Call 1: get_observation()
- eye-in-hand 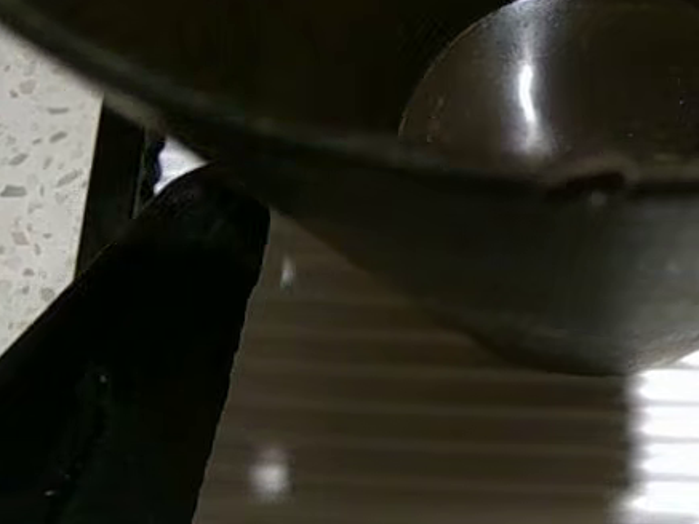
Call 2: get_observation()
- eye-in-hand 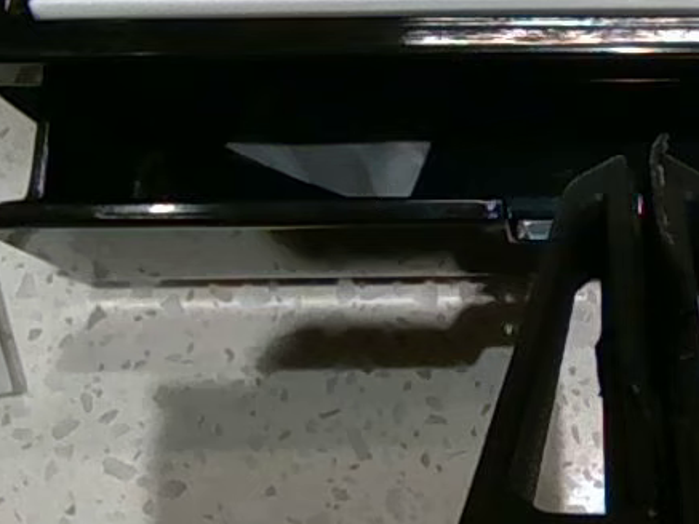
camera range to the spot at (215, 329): 23.1 cm
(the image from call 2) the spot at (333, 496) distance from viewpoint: 21.8 cm
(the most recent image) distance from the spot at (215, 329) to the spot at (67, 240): 4.9 cm
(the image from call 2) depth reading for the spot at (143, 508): 22.3 cm
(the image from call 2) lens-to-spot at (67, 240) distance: 19.0 cm
